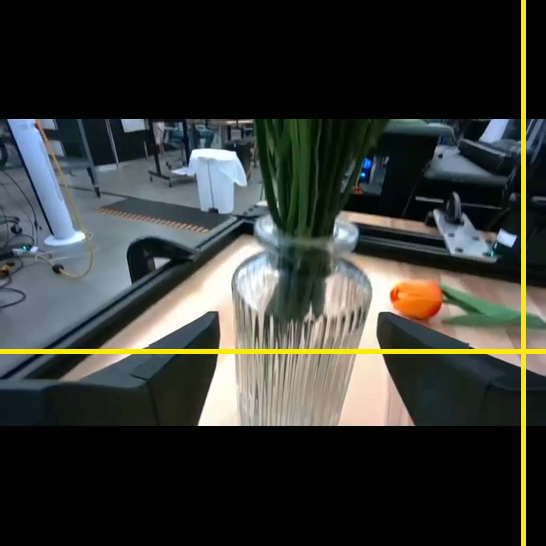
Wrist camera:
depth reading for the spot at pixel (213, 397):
0.182 m
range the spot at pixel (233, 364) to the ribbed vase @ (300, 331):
0.131 m
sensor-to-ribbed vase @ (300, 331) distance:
0.091 m
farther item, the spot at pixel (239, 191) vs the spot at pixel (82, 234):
the spot at pixel (239, 191)
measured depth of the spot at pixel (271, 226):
0.087 m
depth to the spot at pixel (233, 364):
0.207 m
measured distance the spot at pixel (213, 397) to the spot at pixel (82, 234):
2.733 m
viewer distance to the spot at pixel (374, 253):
0.370 m
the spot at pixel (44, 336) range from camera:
1.378 m
